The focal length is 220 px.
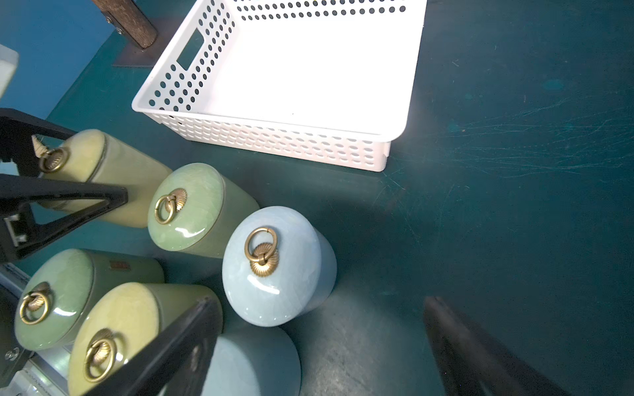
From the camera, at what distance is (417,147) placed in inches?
10.51

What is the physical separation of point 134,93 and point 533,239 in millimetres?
644

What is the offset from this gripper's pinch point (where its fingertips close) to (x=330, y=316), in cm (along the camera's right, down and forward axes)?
(1.3, 7.0, 12.9)

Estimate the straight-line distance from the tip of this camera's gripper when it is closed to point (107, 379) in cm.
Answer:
6.7

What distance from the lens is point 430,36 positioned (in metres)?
0.322

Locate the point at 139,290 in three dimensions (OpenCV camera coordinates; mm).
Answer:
(-147, 79, 183)

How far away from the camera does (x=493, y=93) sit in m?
0.271

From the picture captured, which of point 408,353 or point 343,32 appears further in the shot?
point 343,32

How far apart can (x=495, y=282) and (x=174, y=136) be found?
46.2 cm

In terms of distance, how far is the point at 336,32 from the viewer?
37.0 centimetres

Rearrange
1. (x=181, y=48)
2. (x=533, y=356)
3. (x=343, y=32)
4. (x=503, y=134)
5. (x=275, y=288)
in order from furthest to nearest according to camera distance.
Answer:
1. (x=343, y=32)
2. (x=181, y=48)
3. (x=503, y=134)
4. (x=533, y=356)
5. (x=275, y=288)

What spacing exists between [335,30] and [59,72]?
2.009ft

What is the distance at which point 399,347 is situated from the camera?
0.203 metres

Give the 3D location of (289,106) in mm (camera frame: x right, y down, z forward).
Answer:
(-41, -115, 335)

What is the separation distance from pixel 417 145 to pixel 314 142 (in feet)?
0.415

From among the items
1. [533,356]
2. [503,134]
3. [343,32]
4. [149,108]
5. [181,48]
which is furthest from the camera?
[343,32]

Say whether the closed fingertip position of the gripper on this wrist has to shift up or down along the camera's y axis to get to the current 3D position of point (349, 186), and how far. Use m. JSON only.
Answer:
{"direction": "up", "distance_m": 0.053}

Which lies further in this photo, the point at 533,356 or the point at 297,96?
the point at 297,96

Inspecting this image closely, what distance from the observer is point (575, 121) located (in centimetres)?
23.8

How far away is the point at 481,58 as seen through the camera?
11.43 inches

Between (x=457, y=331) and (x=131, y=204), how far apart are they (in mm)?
295

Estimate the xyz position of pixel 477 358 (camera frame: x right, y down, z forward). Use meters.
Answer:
(0.048, 0.047, 0.066)

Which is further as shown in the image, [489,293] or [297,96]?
[297,96]

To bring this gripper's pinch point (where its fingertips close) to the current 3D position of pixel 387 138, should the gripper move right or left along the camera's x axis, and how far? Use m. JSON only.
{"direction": "right", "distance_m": 0.062}

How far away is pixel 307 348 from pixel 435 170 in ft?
0.730

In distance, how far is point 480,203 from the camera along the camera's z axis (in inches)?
9.10

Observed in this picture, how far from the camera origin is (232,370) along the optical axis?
0.145 m
